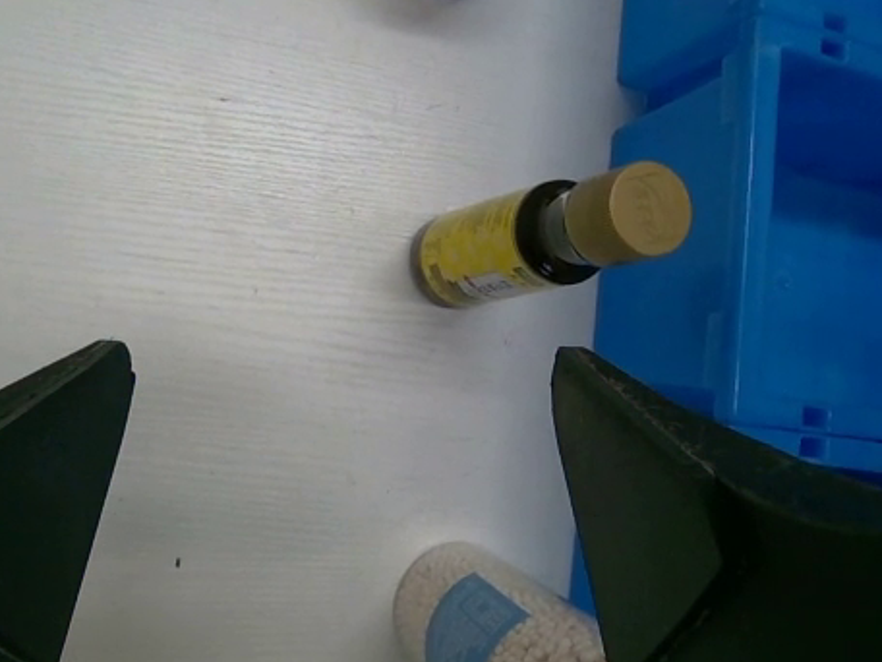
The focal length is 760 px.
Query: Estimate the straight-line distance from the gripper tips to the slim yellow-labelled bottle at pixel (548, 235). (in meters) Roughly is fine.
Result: 0.12 meters.
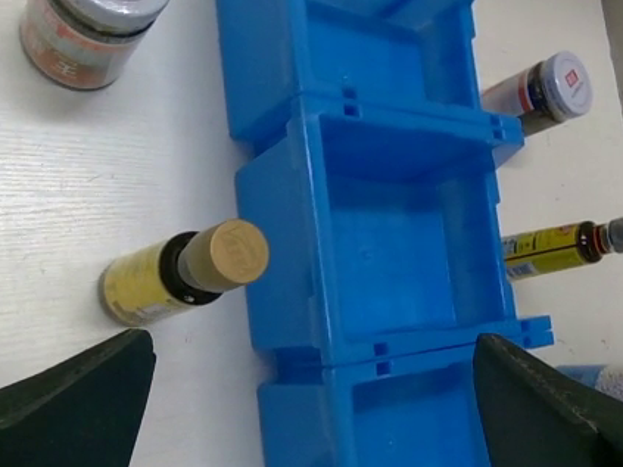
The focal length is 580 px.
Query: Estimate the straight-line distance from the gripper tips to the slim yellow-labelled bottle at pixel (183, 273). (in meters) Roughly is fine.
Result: 0.13 meters.
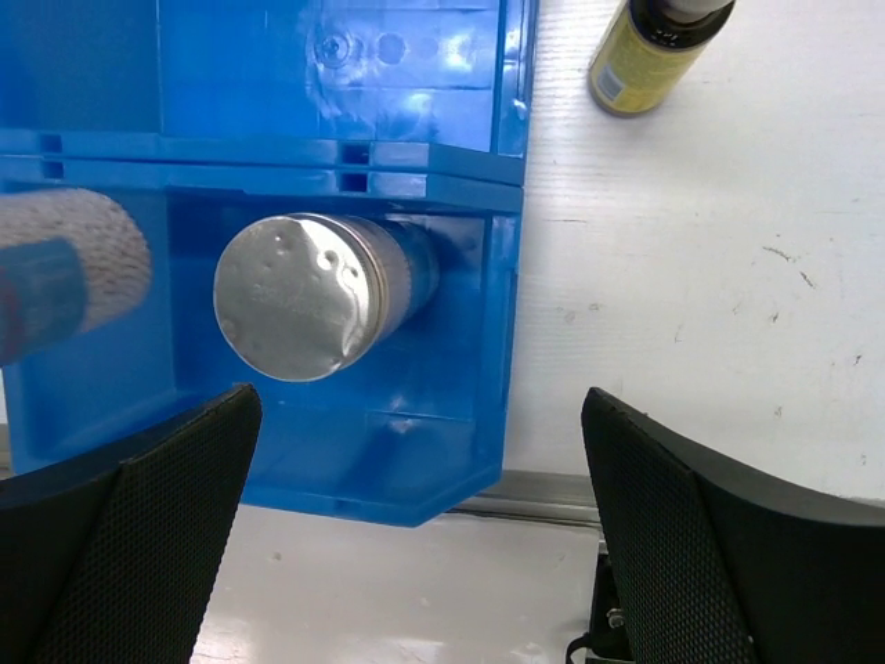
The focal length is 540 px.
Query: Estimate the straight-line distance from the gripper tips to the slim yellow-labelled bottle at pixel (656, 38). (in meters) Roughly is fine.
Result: 0.16 meters.
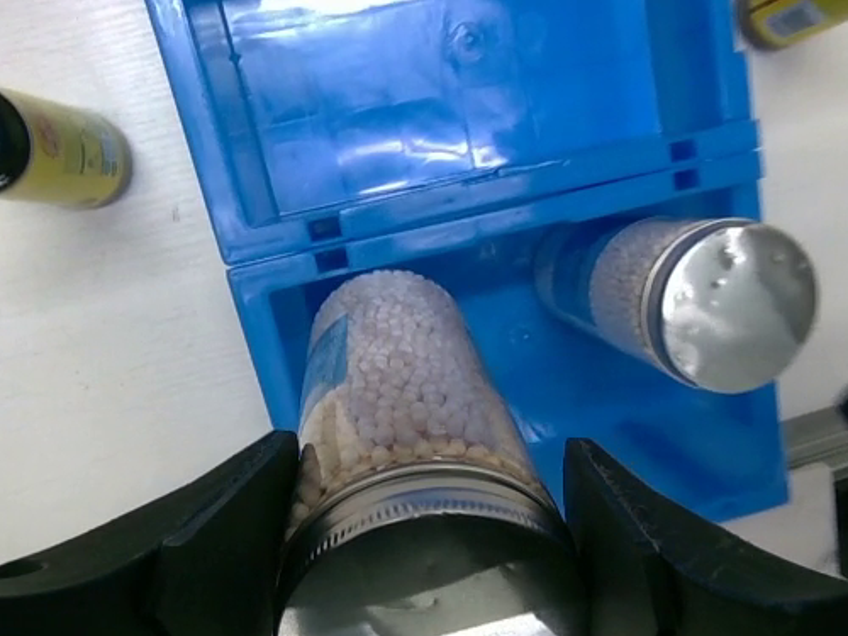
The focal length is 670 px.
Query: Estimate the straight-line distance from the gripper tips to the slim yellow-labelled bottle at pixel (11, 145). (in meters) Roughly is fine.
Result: 0.17 meters.
